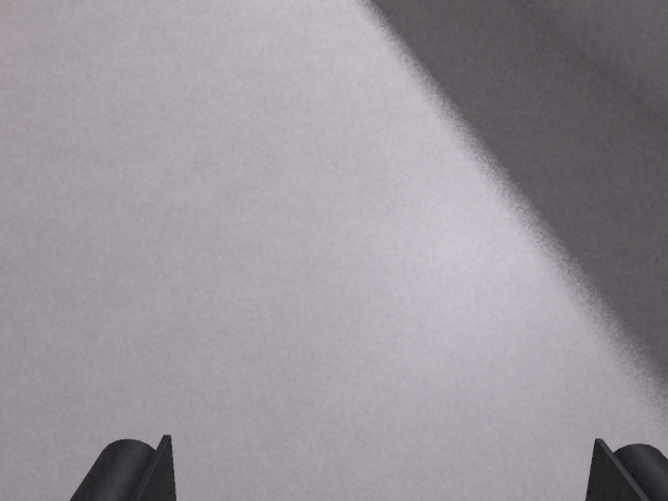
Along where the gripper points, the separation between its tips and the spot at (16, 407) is twenty-nine centimetres.
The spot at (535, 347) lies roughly forty centimetres from the fingertips.
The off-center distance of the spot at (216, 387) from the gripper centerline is eleven centimetres to the left.
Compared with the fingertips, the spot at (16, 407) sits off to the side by twenty-seven centimetres to the left.
